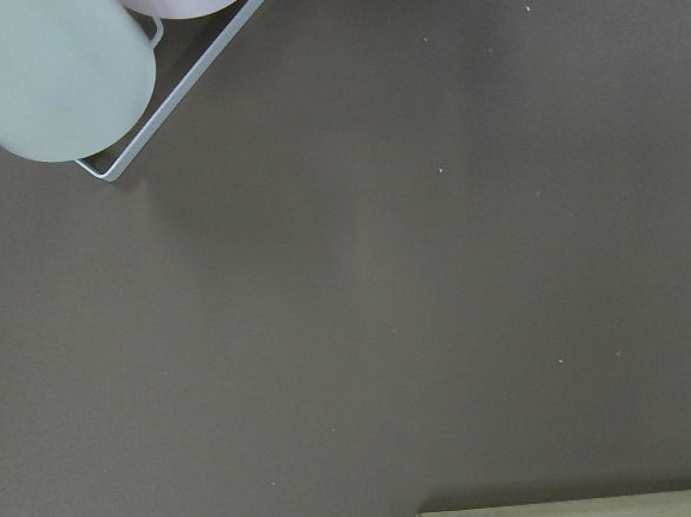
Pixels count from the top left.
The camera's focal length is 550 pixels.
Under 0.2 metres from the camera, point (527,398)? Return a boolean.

False

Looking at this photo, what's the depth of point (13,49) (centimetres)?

17.5

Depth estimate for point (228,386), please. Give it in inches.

12.7

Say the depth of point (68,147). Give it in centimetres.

22.2

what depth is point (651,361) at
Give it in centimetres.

33.7

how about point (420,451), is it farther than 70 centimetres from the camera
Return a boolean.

False

